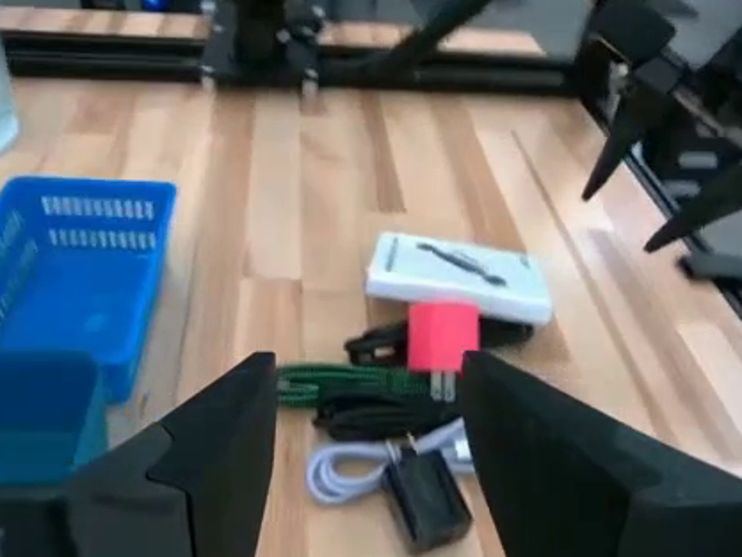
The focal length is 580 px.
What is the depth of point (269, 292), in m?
0.41
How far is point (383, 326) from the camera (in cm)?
36.5
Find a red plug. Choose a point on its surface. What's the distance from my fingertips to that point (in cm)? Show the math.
Where the fingertips would meet: at (375, 379), depth ~ 11.0 cm
Red plug: at (443, 322), depth ~ 32.2 cm
Ahead = object depth - fingertip depth = 32.2 - 11.0 = 21.2 cm
Right of the fingertips ~ 5.8 cm
Down from the fingertips ~ 0.6 cm
Total distance = sqrt(ahead**2 + right**2 + down**2) = sqrt(21.2**2 + 5.8**2 + 0.6**2) = 22.0 cm
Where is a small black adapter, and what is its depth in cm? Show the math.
Pixel: (427, 502)
Edges: (405, 449), (444, 543)
Size in the image = sqrt((444 - 405)**2 + (543 - 449)**2) = 102 px
Actual size ~ 4.8 cm
Depth = focal length * actual size / size in the image = 580 * 4.8 / 102 = 27.3 cm
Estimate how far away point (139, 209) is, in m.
0.40
